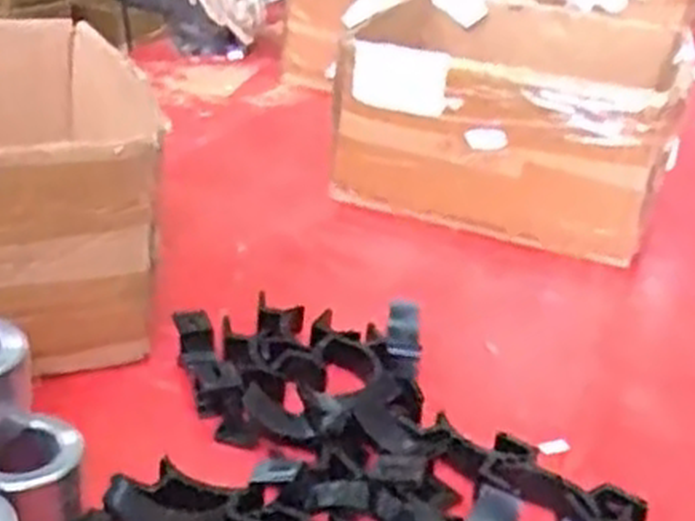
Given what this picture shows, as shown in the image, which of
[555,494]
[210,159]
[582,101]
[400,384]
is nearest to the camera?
[555,494]

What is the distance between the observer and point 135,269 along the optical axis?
68.0 centimetres

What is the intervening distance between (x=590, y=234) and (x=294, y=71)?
0.644m

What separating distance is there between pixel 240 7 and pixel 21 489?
1.125 metres

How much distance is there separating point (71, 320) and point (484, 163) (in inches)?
17.81

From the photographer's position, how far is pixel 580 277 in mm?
943

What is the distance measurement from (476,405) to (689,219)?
1.613ft

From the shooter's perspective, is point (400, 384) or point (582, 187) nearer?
point (400, 384)

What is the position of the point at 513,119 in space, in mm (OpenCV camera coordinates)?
(155, -133, 934)

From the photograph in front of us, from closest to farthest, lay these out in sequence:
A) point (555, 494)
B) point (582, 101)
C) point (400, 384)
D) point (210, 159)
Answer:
1. point (555, 494)
2. point (400, 384)
3. point (582, 101)
4. point (210, 159)

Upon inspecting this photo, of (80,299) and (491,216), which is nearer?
(80,299)

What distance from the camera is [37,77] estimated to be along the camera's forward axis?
931mm

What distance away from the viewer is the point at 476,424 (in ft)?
2.243

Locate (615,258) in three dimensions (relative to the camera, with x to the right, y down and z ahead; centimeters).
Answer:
(25.4, -0.3, 95.7)

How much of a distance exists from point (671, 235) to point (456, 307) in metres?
0.327

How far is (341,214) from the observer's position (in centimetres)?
99.0

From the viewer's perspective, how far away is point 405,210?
3.264 ft

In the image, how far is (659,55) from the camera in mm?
1206

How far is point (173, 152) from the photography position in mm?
1155

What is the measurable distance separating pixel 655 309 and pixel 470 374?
24.2 centimetres

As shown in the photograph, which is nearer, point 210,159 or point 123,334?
point 123,334

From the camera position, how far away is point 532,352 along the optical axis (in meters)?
0.798

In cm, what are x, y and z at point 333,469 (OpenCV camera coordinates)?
(-0.9, 12.8, 60.5)
